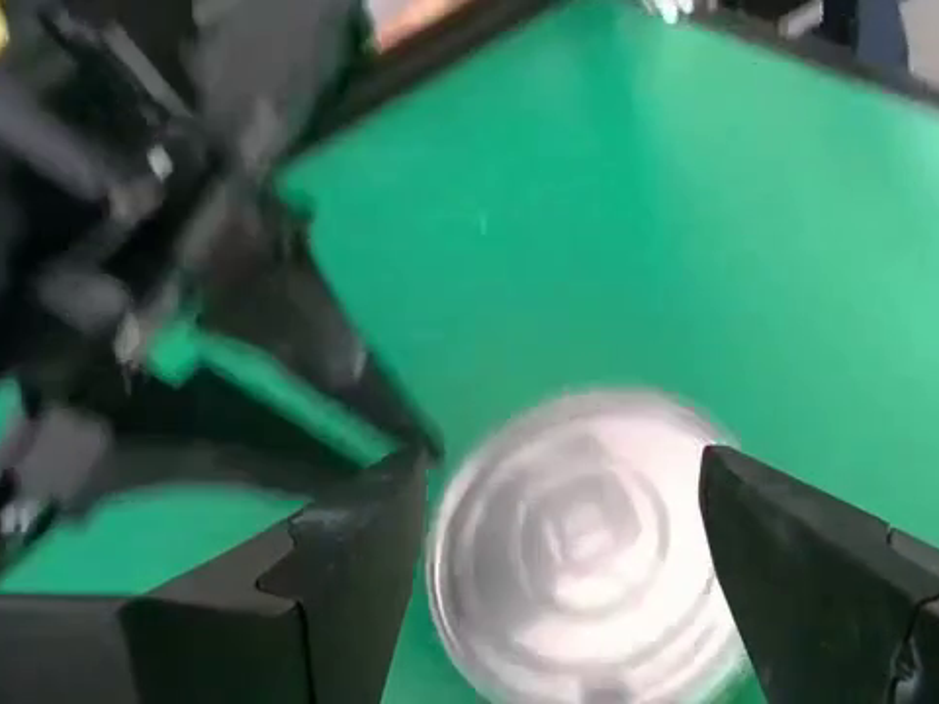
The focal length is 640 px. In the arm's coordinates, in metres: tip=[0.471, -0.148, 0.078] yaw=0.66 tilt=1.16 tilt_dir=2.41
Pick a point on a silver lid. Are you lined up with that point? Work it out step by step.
Silver lid: at (581, 616)
Where the gripper would land if lowered vertically: (646, 589)
Error right in the picture ≈ -0.017 m
Error up in the picture ≈ -0.004 m
Picture right, in the arm's axes = (cos(yaw), sin(yaw)) = (cos(0.66), sin(0.66)) = (0.790, 0.613)
Picture up, in the arm's axes = (-sin(yaw), cos(yaw)) = (-0.613, 0.790)
Move = error right · picture right + error up · picture up = -0.017 · (0.790, 0.613) + (-0.004) · (-0.613, 0.790) = (-0.011, -0.014) m
Goal = tip + move = (0.471, -0.148) + (-0.011, -0.014) = (0.460, -0.162) m
Distance to move = √((-0.011)² + (-0.014)²) = 0.018 m
Lined up (within 0.02 m)? 0.018 < 0.02, so yes
